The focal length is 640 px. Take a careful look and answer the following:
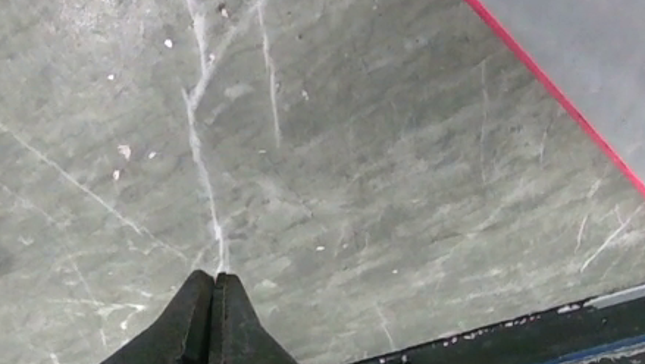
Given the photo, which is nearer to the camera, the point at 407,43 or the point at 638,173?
the point at 407,43

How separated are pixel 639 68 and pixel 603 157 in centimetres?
4.6

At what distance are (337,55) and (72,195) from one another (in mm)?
114

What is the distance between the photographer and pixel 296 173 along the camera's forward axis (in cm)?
24.6

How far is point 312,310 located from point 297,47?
16.3cm

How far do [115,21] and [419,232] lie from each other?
0.534 feet

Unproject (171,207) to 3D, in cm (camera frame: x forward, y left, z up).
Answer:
(25.0, 6.1, -1.0)

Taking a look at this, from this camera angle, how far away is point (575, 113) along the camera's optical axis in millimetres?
244

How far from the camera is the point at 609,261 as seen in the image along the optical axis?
0.333 metres

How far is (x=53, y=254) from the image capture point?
0.260m

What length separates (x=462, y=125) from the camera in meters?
0.240

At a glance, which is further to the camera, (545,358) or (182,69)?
(545,358)

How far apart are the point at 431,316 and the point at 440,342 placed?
0.032 m

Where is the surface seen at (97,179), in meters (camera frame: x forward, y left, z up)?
(0.233, 0.085, 0.001)

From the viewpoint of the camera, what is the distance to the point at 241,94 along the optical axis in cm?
21.3

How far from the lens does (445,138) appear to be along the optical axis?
9.63 inches

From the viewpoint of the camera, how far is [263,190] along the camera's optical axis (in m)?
0.251

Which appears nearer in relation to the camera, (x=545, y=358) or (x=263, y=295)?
(x=263, y=295)

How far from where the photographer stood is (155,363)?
0.283ft

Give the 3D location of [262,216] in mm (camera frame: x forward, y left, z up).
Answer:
(263, 26, -14)

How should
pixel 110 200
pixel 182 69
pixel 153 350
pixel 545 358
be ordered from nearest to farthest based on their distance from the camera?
pixel 153 350
pixel 182 69
pixel 110 200
pixel 545 358

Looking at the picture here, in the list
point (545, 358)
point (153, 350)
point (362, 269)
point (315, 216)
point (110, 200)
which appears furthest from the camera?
point (545, 358)
